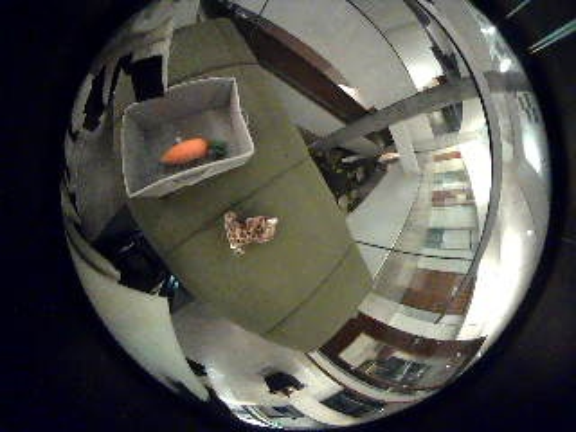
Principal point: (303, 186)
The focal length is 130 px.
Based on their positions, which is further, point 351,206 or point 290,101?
point 351,206

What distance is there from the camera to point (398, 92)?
281.5cm

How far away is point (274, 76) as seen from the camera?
133.31 inches

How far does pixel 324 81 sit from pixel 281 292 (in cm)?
634.5

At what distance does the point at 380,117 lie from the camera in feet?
12.412

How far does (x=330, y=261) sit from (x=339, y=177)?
5.287 m

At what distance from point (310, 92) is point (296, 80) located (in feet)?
2.190

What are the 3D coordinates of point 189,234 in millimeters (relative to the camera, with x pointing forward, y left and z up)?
(342, 378, -177)

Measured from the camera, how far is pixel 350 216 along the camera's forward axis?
3.836m

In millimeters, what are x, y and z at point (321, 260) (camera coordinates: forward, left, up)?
(603, -91, -386)

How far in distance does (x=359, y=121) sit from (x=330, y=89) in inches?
74.33

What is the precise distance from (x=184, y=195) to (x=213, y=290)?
0.363 meters

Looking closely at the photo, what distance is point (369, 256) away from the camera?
2099 mm

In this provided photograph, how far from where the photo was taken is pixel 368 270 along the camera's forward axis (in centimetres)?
80.7

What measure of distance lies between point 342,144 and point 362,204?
2961 millimetres

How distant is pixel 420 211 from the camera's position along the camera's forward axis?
2567 millimetres

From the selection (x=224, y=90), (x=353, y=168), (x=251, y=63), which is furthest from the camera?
(x=353, y=168)

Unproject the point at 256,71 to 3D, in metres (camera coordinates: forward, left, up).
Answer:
(0.518, 0.230, 0.550)

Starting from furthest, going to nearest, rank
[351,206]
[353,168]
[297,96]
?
[353,168]
[351,206]
[297,96]

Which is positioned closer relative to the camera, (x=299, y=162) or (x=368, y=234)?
(x=299, y=162)

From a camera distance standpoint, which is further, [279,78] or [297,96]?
[297,96]

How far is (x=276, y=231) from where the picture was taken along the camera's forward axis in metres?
0.506

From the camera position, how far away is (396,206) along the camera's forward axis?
121.22 inches
